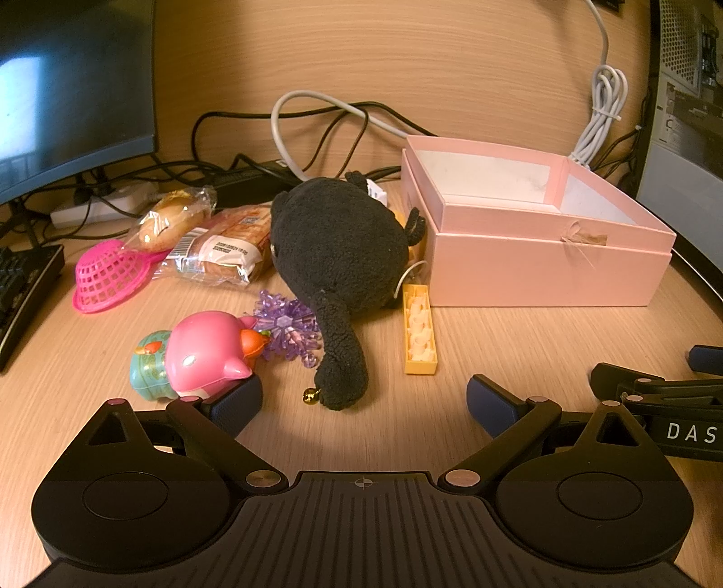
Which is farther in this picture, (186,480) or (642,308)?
(642,308)

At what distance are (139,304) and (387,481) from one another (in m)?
0.229

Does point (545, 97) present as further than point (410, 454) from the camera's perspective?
Yes

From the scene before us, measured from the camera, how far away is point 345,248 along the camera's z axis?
0.522 feet

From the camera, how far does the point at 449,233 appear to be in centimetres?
17.6

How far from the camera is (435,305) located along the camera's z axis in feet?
0.684

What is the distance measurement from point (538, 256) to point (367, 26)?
310 mm

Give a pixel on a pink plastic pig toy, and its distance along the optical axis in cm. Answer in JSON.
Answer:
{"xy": [213, 353], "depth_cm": 12.7}

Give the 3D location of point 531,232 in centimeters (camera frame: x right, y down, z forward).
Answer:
(9.4, -3.8, 17.4)

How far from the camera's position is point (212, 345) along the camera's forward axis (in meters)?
0.129

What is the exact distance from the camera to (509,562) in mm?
37

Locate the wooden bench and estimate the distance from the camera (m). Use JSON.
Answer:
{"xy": [520, 353], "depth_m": 0.180}

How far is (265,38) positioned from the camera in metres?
0.285

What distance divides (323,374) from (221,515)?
0.282 feet

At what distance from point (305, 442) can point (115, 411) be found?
85mm

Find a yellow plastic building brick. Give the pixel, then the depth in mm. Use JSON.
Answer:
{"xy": [420, 333], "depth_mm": 176}

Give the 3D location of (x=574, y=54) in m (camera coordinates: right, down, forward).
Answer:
(0.266, -0.311, 0.282)

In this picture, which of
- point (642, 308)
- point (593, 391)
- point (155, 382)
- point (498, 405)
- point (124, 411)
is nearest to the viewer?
point (124, 411)

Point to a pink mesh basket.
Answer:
[109, 281]

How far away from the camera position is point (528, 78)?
31.3cm

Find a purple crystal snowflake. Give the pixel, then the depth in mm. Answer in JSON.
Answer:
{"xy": [287, 328], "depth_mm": 184}

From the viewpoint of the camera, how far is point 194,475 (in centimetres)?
5.6
